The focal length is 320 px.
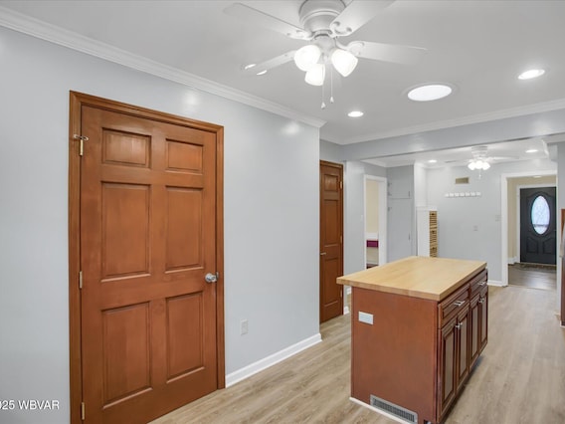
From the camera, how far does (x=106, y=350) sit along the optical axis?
2.10m

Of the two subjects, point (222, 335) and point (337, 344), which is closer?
point (222, 335)

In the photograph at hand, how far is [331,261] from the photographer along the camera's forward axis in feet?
14.5

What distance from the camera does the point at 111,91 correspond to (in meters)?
2.13

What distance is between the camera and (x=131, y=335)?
2.22m

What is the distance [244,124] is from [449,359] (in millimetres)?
2432

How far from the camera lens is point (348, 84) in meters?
2.60

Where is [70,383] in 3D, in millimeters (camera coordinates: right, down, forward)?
(-1238, 1004, 1945)

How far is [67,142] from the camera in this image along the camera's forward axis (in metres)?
1.95

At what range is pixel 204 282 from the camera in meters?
2.58

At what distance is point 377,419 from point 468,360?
0.96 meters

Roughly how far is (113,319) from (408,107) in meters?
3.07

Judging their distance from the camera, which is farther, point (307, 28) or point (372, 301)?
point (372, 301)

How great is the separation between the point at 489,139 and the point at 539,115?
17.7 inches

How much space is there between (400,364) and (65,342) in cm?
211

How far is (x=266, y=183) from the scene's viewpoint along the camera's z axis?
3061mm

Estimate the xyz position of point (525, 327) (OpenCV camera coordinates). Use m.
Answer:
(3.06, 1.46, 3.92)

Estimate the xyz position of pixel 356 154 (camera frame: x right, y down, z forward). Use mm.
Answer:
(1034, -793, 4435)

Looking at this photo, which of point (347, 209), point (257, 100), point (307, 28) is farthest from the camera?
point (347, 209)

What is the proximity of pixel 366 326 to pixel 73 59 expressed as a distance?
8.52ft

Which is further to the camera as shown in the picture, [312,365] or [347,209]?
[347,209]

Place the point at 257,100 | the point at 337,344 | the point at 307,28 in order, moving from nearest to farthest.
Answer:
the point at 307,28 < the point at 257,100 < the point at 337,344

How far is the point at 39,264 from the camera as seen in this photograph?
1853 mm
